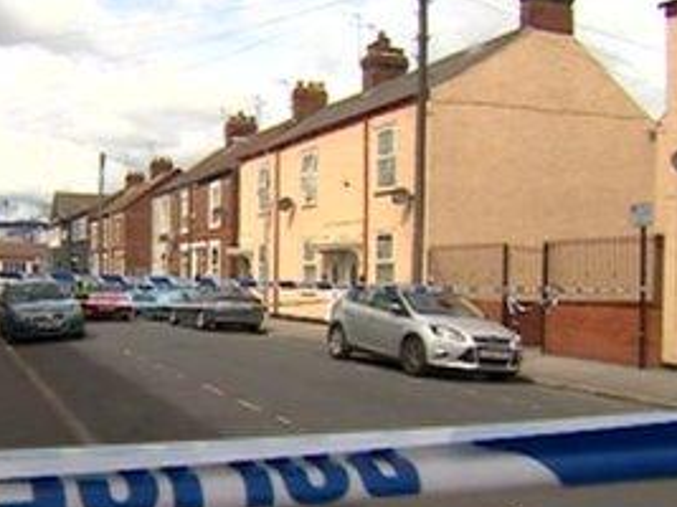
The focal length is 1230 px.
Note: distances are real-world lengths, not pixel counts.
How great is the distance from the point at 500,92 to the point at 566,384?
15.9m

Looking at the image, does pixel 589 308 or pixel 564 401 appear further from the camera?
pixel 589 308

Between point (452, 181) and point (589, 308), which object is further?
point (452, 181)

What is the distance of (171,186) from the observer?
6488cm

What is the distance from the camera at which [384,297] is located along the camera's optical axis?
2176cm

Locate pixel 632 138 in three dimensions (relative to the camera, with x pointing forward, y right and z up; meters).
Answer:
(34.93, 8.34, 3.27)

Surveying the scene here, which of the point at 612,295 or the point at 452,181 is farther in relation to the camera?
the point at 452,181

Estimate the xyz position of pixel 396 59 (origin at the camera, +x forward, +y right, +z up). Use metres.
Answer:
(42.66, 2.03, 6.75)

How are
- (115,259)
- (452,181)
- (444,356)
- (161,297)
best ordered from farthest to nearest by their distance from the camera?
(115,259) > (161,297) > (452,181) > (444,356)

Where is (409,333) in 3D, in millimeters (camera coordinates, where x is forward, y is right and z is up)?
(20137, 1160, -1306)

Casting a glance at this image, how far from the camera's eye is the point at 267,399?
599 inches

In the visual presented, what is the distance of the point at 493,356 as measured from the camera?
19208 mm

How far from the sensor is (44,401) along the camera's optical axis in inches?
579

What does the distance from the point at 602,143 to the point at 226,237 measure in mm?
21142

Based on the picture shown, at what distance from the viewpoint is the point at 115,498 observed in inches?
109

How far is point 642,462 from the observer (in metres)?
3.27

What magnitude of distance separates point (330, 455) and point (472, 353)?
16220 millimetres

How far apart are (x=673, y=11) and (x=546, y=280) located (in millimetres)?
5971

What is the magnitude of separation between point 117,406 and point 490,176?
794 inches

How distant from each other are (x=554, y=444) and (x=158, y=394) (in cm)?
1258

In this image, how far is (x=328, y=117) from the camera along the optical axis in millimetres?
41714

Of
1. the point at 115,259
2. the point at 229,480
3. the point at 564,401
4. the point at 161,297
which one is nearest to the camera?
the point at 229,480
